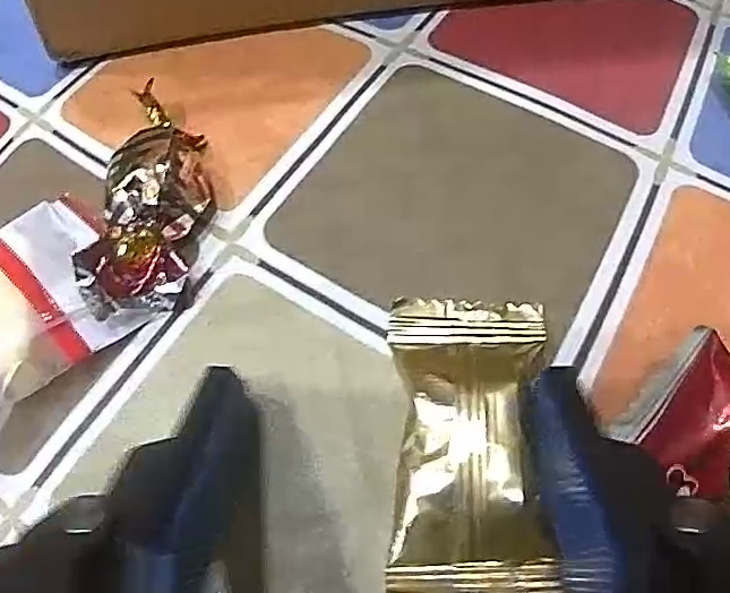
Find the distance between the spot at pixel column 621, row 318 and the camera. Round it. 14cm.
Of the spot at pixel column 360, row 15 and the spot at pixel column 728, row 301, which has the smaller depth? The spot at pixel column 728, row 301.
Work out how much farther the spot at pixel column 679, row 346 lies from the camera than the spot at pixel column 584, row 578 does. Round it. 4cm.
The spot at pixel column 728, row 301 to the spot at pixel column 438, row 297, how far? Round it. 6cm.
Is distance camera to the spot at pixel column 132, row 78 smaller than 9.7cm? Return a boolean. False
